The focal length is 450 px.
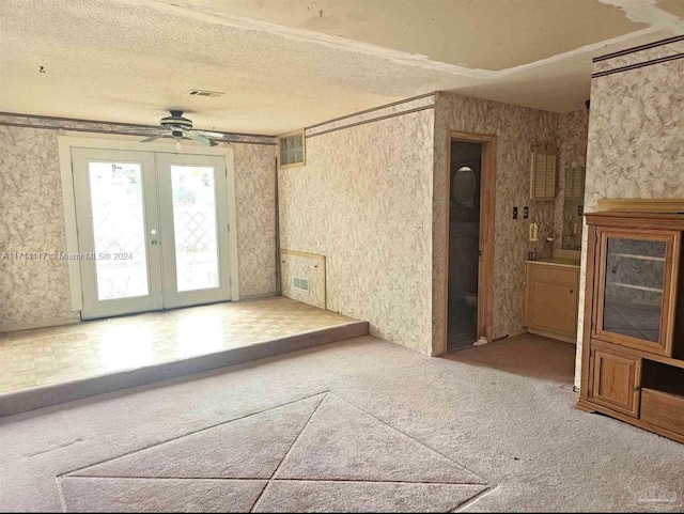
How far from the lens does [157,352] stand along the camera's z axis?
3.97 metres

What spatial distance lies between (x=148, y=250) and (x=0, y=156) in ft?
5.70

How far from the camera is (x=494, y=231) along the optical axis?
4.52 metres

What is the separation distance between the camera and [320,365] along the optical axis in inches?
156

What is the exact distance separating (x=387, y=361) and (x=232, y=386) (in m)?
1.38

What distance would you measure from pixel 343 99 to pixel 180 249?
2.97 metres

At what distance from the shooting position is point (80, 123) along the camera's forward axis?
16.6ft

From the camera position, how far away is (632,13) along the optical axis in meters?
2.36

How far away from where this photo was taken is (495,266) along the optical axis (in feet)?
15.0

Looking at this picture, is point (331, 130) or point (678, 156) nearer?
point (678, 156)

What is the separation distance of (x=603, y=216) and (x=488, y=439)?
1.55 m

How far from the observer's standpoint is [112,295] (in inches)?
212

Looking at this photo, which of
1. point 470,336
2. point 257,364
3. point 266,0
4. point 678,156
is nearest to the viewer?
point 266,0

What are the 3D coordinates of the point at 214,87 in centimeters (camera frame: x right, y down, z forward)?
(-105, -139, 367)

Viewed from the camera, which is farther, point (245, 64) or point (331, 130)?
point (331, 130)

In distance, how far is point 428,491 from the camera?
2.18 m

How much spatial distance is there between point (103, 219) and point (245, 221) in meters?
1.78

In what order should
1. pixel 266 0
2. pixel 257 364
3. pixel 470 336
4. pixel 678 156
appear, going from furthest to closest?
pixel 470 336 > pixel 257 364 > pixel 678 156 > pixel 266 0

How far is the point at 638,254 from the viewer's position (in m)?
2.70

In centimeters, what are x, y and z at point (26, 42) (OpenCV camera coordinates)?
(-186, -126, 263)

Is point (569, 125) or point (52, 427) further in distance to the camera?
point (569, 125)

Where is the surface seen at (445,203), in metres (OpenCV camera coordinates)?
(0.95, -0.49, 4.13)

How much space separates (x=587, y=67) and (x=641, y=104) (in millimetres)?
526
